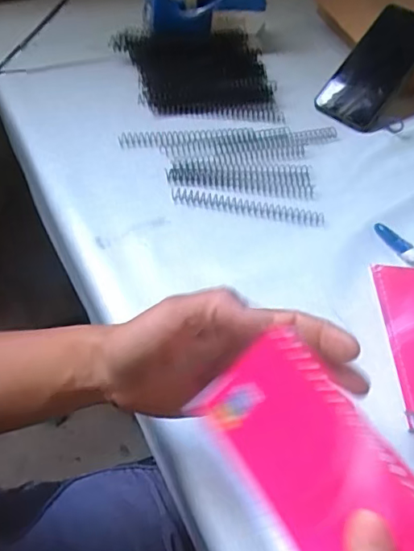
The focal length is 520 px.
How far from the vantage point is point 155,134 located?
0.564m

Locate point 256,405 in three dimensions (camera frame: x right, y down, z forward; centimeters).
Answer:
(2.6, 6.7, 27.0)

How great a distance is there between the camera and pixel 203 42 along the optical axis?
0.632 m

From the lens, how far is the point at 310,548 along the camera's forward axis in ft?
0.840

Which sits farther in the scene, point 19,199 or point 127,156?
point 19,199

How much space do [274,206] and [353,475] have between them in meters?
0.330

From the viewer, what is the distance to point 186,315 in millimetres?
268

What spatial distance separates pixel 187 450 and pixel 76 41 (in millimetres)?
531

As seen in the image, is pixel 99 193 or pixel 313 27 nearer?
pixel 99 193

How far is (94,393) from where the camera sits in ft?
1.010

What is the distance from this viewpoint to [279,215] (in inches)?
20.49

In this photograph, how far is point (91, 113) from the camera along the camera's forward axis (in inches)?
23.29

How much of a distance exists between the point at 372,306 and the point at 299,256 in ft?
0.257

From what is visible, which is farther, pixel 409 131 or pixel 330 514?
pixel 409 131

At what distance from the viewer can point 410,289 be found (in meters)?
0.420

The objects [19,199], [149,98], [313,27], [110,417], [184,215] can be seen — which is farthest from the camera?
[110,417]

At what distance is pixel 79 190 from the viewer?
520 millimetres

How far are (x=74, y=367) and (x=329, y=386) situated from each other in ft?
0.478

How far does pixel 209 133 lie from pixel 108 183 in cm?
13.0

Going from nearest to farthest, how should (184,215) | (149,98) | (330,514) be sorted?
(330,514) → (184,215) → (149,98)

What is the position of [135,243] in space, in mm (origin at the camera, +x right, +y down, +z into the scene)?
(-66, -30, 478)

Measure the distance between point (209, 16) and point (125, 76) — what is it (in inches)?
5.37

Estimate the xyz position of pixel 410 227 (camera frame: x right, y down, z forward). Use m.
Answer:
(0.204, -0.049, 0.512)
